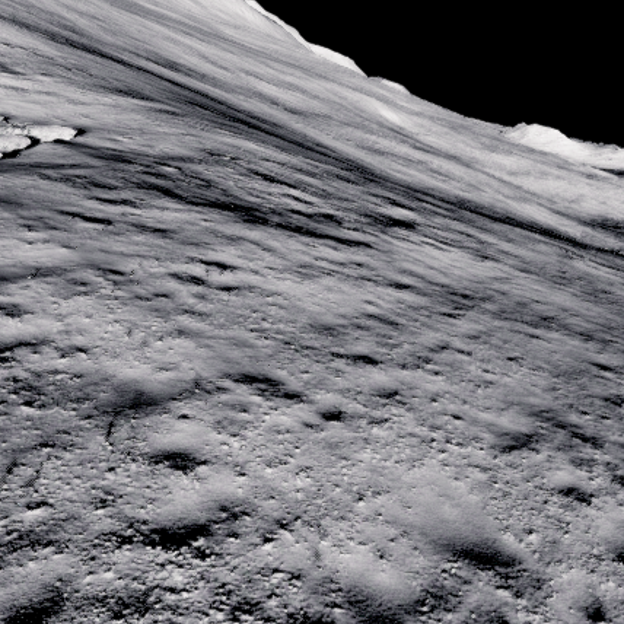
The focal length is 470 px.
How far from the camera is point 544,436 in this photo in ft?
25.5

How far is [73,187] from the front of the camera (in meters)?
13.3

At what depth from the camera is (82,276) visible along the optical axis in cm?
897

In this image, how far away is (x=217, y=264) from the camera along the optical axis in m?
10.7

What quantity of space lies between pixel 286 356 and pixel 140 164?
11.2 metres

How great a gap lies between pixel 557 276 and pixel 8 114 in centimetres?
2368

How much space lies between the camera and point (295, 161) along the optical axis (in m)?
23.4

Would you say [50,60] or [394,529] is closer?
[394,529]

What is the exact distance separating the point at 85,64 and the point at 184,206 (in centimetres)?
2602

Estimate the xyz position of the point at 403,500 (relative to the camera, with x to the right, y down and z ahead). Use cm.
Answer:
(120, 247, 579)

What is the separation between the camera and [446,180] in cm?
7246

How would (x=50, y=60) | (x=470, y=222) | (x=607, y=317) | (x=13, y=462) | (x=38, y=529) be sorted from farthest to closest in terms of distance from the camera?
(x=50, y=60)
(x=470, y=222)
(x=607, y=317)
(x=13, y=462)
(x=38, y=529)

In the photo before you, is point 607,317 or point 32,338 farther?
point 607,317

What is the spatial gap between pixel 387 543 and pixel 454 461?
1993mm

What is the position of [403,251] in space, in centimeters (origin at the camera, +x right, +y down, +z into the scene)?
(312, -198, 1567)

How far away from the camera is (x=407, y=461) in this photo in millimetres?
6447

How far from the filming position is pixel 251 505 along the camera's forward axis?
5.29 metres

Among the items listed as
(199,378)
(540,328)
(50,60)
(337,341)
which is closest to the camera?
(199,378)

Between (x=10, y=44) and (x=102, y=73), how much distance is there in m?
5.41

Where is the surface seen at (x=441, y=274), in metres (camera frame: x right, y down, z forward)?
(4.15, -1.14, 14.66)

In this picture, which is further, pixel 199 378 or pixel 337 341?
pixel 337 341

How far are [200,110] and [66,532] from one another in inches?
1285

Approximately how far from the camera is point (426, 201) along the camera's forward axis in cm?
2535
